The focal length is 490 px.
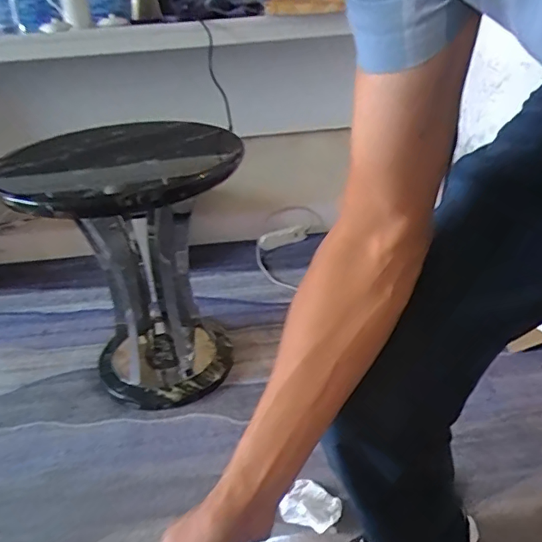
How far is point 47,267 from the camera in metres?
1.76

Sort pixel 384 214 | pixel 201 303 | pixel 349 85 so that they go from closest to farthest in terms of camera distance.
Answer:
pixel 384 214, pixel 349 85, pixel 201 303

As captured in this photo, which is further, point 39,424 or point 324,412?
point 39,424

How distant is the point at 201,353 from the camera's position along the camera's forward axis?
51.37 inches

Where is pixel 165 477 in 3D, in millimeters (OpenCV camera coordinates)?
(-215, 422, 971)

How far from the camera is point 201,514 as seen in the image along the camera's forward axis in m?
0.42

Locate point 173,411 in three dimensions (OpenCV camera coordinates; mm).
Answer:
(-235, 337, 1145)

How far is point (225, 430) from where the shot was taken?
1069 millimetres

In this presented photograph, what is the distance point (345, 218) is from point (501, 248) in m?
0.15

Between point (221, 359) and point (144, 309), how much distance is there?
266 millimetres

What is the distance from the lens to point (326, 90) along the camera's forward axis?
4.364 ft

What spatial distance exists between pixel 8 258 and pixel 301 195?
1108 mm

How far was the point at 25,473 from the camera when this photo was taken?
0.98 meters

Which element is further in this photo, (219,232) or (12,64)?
(219,232)

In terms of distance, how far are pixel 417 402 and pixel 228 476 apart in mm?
187

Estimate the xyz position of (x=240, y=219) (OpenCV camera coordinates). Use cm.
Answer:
(-11.3, -18.5, 176.9)

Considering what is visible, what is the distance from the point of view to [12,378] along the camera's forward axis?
122.0 centimetres

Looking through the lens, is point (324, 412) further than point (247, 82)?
No

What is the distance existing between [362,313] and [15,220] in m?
1.60

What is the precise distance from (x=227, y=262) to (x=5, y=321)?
73.8 cm

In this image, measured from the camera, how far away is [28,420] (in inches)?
43.17

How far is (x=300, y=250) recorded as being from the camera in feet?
5.86

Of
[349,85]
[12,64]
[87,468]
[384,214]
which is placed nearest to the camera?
[384,214]
